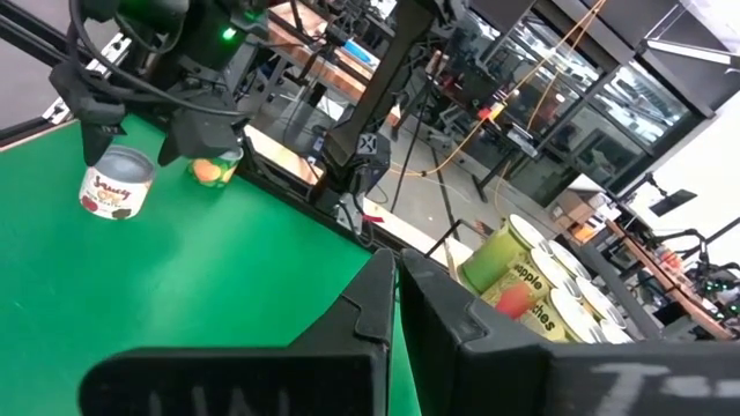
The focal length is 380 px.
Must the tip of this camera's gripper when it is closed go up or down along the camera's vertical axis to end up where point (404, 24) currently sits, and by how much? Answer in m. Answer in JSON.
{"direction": "up", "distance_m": 0.255}

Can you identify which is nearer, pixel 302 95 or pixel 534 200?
pixel 302 95

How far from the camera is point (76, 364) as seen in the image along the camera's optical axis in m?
0.301

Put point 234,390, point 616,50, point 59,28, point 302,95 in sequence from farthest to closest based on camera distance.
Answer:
point 616,50 > point 302,95 > point 59,28 > point 234,390

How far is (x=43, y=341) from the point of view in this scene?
30.0 cm

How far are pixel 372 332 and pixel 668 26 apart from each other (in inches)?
200.82

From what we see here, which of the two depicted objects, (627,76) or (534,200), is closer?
(627,76)

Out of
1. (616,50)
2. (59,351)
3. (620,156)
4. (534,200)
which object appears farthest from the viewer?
(534,200)

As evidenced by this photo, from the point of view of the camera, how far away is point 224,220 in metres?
0.530

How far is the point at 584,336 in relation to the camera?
31.3 centimetres

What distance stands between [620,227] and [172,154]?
4340 mm

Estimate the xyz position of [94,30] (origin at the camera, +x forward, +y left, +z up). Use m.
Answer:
(0.519, 0.379, 0.243)

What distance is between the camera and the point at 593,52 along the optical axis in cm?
401.5

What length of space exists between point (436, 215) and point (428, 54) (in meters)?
2.825

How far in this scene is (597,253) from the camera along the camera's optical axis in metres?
3.565

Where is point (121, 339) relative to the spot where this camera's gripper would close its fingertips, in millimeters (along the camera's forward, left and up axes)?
(225, 230, -102)

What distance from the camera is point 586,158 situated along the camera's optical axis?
4517mm

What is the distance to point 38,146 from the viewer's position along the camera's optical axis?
0.438 meters

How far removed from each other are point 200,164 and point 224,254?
0.146 metres

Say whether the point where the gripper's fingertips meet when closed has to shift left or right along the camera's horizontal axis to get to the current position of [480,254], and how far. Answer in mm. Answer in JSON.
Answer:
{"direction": "right", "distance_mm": 132}

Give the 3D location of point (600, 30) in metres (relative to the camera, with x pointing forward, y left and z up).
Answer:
(3.906, -2.466, 1.828)

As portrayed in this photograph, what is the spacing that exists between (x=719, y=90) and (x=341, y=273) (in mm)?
5269

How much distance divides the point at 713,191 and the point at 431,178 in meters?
2.715

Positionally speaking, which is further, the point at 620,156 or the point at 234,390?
the point at 620,156

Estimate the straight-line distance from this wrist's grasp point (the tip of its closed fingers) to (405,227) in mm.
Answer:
732

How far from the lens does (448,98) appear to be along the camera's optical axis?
4.388 meters

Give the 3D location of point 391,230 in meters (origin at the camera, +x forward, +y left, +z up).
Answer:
(0.780, -0.052, -0.053)
